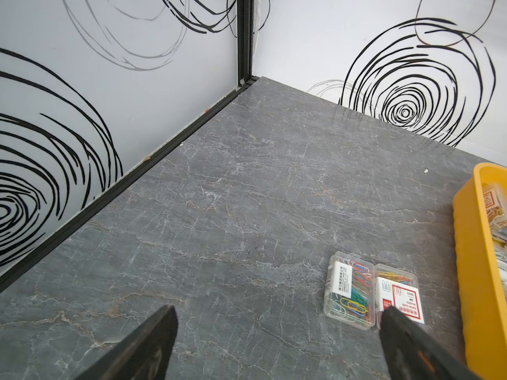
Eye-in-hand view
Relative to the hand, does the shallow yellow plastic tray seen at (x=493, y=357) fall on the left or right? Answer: Right.
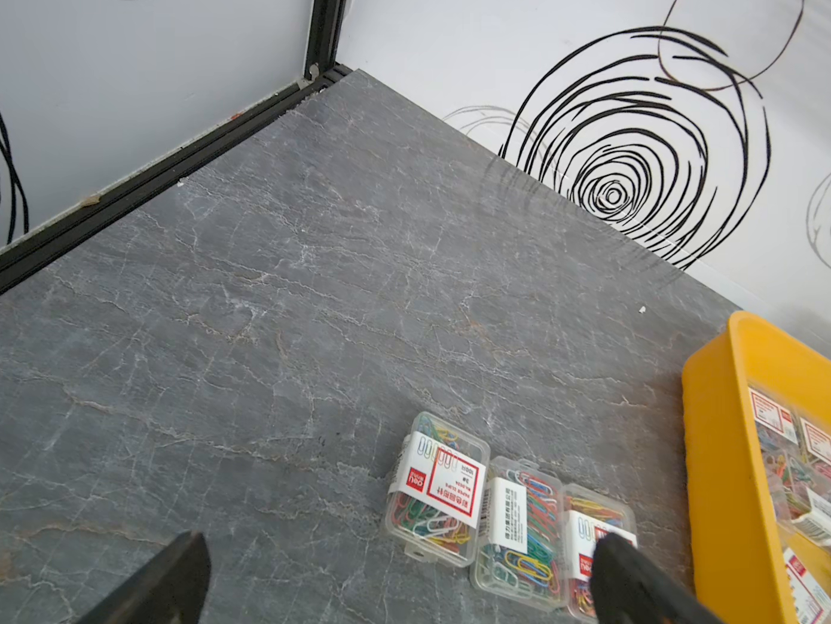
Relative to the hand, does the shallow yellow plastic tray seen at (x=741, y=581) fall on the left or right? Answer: Right.
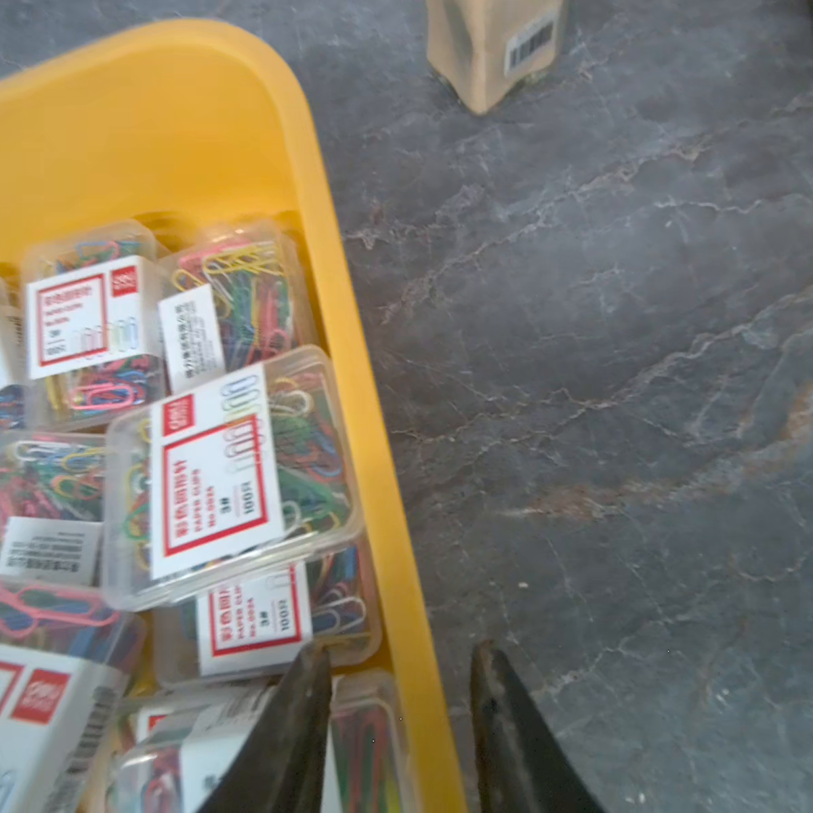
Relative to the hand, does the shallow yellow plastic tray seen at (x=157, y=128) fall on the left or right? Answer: Left.
